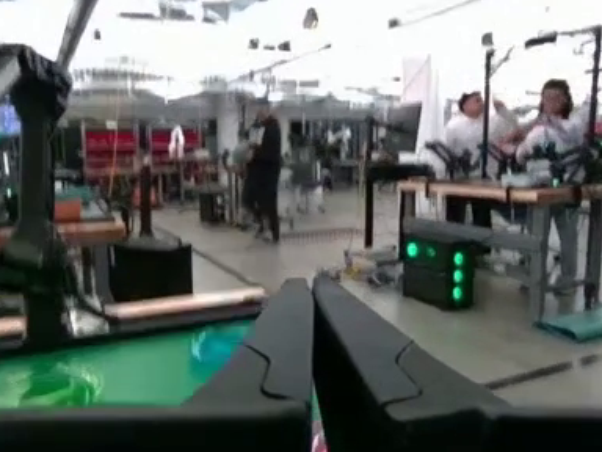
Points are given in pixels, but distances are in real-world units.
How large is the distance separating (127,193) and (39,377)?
15.311 ft

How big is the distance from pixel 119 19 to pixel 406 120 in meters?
3.168

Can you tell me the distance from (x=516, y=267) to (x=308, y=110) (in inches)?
113.24

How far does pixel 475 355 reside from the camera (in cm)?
281.2

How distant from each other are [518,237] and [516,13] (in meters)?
2.766

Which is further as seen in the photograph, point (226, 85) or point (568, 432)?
point (226, 85)

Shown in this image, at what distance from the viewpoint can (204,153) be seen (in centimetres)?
560.5

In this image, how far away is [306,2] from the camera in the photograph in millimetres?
5472

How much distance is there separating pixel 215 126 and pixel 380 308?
301.7 cm

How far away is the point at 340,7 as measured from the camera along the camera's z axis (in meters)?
5.452

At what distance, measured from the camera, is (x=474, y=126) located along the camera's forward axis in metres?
3.798

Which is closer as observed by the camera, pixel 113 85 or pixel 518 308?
pixel 518 308

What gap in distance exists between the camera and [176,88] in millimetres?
5415

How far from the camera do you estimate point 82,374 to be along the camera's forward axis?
59.1 cm

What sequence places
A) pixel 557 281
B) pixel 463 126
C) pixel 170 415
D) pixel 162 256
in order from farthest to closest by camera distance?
pixel 463 126, pixel 557 281, pixel 162 256, pixel 170 415

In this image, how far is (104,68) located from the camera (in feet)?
16.972

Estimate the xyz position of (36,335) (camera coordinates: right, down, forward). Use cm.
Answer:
(-36.3, 15.0, 67.0)

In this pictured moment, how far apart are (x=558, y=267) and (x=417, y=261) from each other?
89.1 centimetres

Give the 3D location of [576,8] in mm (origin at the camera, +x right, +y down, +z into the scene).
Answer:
(2496, -1984, 4868)

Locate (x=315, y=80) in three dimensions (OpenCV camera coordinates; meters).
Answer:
(0.152, -1.607, 5.687)

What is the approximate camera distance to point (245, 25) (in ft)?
17.955

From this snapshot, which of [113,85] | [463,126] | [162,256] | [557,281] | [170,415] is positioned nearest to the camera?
[170,415]

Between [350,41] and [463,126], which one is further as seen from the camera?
[350,41]
